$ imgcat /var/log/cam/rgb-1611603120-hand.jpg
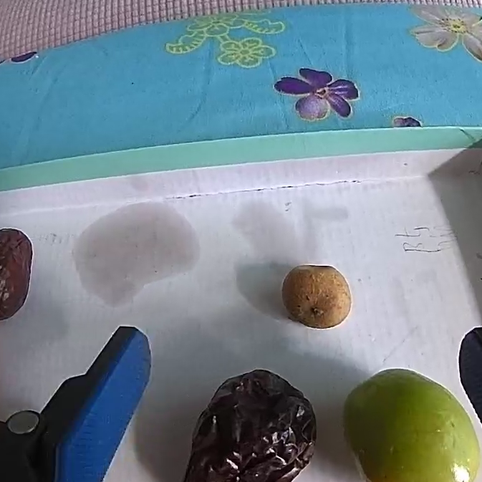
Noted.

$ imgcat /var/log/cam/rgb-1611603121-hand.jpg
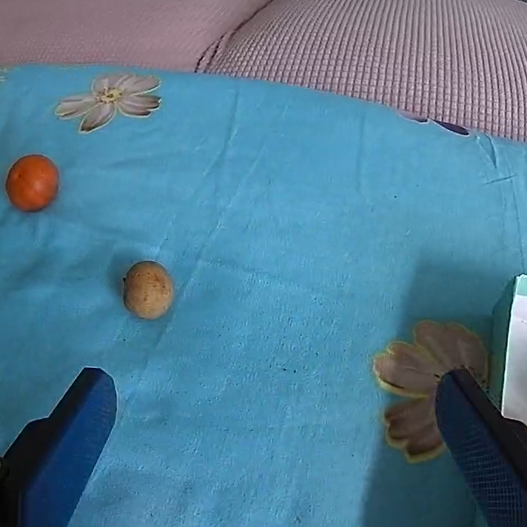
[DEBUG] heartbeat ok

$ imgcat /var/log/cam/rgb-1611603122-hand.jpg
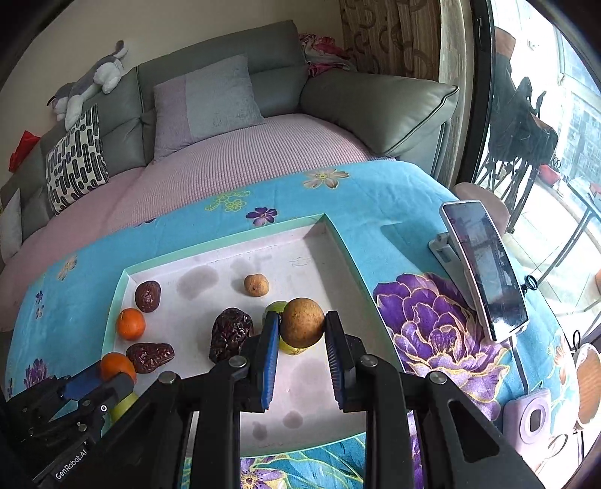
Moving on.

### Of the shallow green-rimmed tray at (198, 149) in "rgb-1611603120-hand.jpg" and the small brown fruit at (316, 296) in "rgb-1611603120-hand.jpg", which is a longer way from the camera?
The shallow green-rimmed tray.

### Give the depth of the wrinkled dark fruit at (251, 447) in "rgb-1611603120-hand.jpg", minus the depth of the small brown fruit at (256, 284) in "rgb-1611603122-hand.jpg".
-0.114m.

